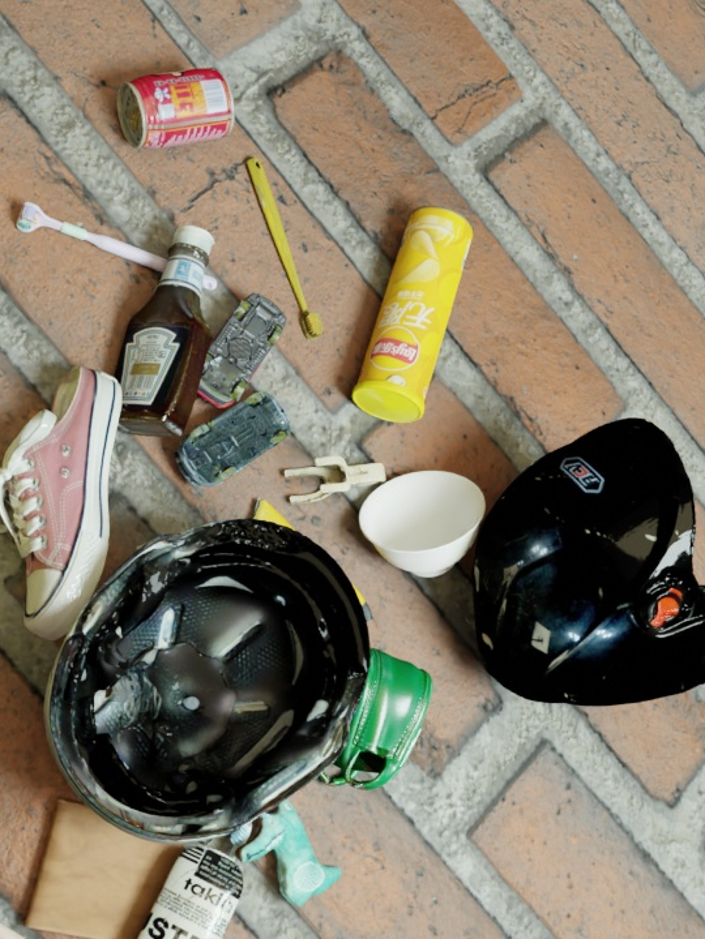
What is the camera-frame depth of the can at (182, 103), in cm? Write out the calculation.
Edges: (118, 116), (232, 100)
True span across the view ≈ 10.8 cm
Span in pixels = √((232 − 118)² + (116 − 100)²) = 115 px
Focal length ≈ 1200 px
Depth = focal length × true span / span in pixels = 1200 × 10.8 / 115 = 112.7 cm
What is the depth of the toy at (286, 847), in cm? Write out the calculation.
Edges: (264, 814), (324, 892)
True span across the view ≈ 8.5 cm
Span in pixels = √((324 − 264)² + (892 − 814)²) = 98 px
Depth = focal length × true span / span in pixels = 1200 × 8.5 / 98 = 104.1 cm
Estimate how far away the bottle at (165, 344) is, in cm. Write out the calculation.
Edges: (192, 225), (145, 435)
True span across the view ≈ 19.3 cm
Span in pixels = √((192 − 145)² + (435 − 225)²) = 215 px
Depth = focal length × true span / span in pixels = 1200 × 19.3 / 215 = 107.7 cm
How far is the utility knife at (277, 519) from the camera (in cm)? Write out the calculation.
Edges: (252, 507), (371, 612)
True span across the view ≈ 14.7 cm
Span in pixels = √((371 − 252)² + (612 − 507)²) = 159 px
Depth = focal length × true span / span in pixels = 1200 × 14.7 / 159 = 110.9 cm
